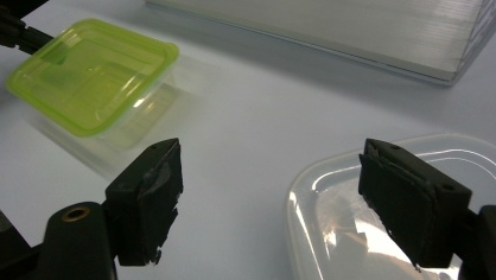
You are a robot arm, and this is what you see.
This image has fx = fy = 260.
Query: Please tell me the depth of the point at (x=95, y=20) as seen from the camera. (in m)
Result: Approx. 0.274 metres.
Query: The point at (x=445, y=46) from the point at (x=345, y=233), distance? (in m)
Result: Approx. 0.186 metres.
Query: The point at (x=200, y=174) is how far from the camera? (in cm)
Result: Approx. 21.7 centimetres.
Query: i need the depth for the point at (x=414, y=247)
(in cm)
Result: Approx. 7.1 centimetres.
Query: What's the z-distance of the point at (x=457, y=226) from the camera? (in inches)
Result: Approx. 2.6 inches.
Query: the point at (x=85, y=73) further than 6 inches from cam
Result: Yes.
